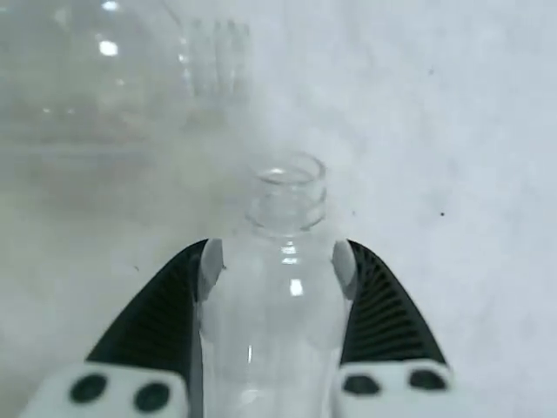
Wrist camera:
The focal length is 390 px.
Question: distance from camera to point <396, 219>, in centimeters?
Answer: 13.5 centimeters from the camera.

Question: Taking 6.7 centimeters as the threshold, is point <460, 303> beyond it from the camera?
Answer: Yes

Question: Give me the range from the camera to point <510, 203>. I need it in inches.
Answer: Point <510, 203> sits about 5.2 inches away.

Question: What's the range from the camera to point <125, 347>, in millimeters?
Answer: Roughly 85 millimeters from the viewpoint.

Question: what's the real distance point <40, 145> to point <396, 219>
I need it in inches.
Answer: Best guess: 4.8 inches.

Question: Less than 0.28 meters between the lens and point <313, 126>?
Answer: Yes

